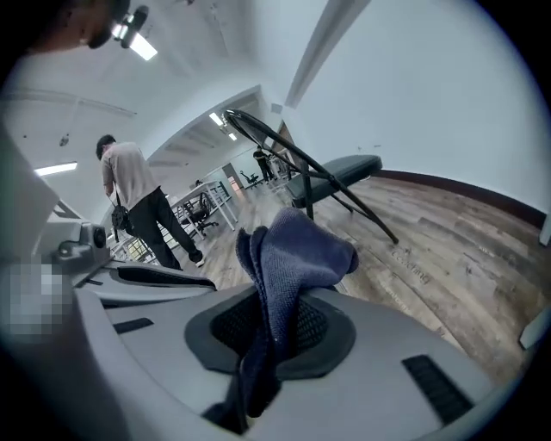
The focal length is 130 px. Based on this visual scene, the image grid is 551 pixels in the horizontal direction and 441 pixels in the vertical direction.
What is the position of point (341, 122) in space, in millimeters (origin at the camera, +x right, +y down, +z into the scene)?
(803, -1144, 1230)

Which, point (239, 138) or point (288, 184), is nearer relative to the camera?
point (288, 184)

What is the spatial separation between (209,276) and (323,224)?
41.67 inches

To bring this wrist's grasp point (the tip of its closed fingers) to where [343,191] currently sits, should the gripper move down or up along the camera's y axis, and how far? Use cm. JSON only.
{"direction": "up", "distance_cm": 14.6}

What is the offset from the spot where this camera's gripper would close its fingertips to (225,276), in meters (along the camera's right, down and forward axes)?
(-0.365, 0.392, 0.834)

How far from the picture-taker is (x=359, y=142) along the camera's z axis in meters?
1.156

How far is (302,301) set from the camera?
0.078 meters

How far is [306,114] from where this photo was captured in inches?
70.62

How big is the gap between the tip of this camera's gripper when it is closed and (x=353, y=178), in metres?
0.451

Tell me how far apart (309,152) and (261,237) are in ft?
9.102

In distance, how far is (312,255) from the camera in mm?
106

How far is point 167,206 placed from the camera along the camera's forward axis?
3.530 ft

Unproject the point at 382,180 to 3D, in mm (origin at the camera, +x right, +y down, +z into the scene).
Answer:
(1079, -385, 1038)

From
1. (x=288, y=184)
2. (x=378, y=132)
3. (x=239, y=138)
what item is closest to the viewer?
(x=288, y=184)

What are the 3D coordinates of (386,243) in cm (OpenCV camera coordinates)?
(56.4, 11.9, 52.2)

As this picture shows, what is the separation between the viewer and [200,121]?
2191mm

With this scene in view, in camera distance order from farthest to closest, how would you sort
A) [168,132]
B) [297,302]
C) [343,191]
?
[168,132], [343,191], [297,302]

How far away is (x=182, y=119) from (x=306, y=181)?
3205mm

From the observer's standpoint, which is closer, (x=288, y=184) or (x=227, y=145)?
(x=288, y=184)

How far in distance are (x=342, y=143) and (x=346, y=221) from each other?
1.248m

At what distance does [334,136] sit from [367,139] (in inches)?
23.59

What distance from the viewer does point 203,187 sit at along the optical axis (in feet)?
5.252

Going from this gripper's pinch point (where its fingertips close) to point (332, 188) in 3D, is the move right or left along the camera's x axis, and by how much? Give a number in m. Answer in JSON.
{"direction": "right", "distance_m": 0.211}

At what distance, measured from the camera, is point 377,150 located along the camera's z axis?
3.204 ft

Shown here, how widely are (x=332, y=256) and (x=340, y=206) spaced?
3.574ft

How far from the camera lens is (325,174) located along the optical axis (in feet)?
1.213

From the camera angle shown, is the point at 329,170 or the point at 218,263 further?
the point at 218,263
